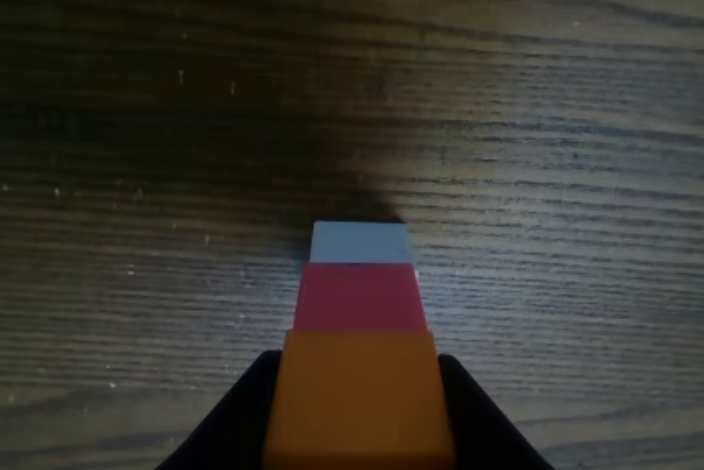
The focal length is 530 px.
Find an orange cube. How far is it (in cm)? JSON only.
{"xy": [360, 423], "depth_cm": 7.3}
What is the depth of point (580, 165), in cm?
14.3
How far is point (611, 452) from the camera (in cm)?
17.8
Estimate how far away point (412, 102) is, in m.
0.137
